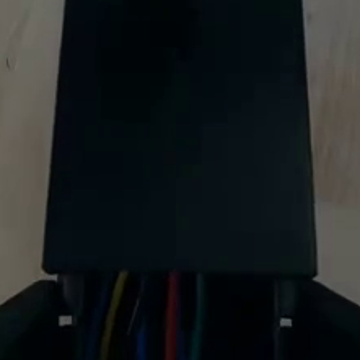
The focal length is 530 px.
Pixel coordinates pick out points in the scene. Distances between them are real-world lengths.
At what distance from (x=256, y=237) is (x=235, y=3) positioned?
4.7cm

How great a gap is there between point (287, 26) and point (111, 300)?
6.3 cm

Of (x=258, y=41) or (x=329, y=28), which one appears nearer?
(x=258, y=41)

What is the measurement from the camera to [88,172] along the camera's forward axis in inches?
3.82

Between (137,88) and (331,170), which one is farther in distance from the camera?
(331,170)

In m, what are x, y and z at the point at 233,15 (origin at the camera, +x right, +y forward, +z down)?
(0.010, 0.108, -0.032)

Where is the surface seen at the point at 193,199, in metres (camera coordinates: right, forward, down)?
(0.002, 0.096, 0.004)

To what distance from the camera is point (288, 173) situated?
0.098 meters

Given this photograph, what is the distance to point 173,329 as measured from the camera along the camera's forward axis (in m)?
0.099

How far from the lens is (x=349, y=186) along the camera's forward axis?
14.9 centimetres

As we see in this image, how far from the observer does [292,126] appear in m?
0.101

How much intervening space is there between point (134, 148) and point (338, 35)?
0.094 m

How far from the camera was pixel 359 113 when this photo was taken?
0.513 ft

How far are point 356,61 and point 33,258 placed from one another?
0.109 m

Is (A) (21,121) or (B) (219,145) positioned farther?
(A) (21,121)

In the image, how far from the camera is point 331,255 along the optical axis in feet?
0.466

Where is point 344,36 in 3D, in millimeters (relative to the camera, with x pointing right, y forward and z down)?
(48, 165, -42)

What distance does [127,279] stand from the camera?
3.98 inches

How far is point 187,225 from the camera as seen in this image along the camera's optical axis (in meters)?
0.094

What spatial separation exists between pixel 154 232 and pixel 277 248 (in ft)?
0.071
